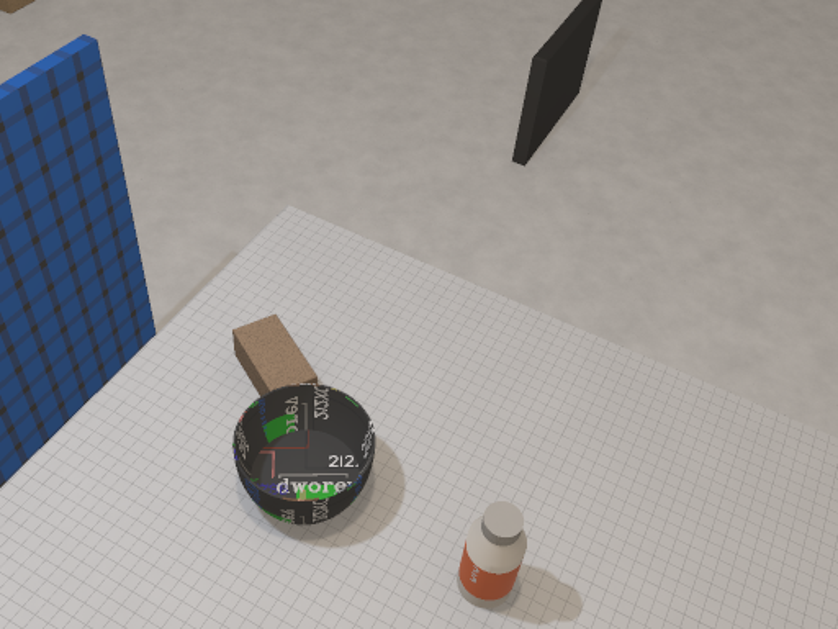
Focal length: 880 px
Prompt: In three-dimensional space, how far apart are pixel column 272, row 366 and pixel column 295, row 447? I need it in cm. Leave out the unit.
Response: 8

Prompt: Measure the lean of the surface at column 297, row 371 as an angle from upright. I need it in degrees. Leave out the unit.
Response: 90

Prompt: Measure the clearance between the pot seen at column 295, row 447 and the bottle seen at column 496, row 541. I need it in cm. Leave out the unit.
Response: 10

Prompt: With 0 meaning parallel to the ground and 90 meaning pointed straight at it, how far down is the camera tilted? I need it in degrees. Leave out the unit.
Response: 47

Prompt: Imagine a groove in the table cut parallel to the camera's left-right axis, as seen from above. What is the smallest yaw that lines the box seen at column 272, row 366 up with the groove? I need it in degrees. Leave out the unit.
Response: 58

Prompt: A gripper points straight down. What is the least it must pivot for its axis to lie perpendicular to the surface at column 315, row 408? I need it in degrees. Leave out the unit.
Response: 79

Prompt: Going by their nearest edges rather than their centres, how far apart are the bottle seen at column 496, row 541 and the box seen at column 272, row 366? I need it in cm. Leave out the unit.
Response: 21

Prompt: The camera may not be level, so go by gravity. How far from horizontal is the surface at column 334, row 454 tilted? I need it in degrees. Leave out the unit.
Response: 0

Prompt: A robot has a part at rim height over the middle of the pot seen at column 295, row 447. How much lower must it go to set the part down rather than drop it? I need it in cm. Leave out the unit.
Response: 5

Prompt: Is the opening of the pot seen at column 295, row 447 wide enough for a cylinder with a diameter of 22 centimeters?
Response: Nope.

